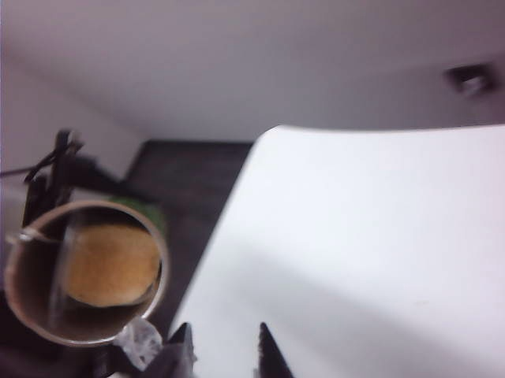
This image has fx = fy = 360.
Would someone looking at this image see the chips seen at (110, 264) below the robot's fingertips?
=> no
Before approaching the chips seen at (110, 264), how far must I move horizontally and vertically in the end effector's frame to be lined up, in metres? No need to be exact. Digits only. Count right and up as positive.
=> (-0.07, -0.05)
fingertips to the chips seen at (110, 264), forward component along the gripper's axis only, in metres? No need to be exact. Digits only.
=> 0.08
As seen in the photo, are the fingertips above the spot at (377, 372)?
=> yes
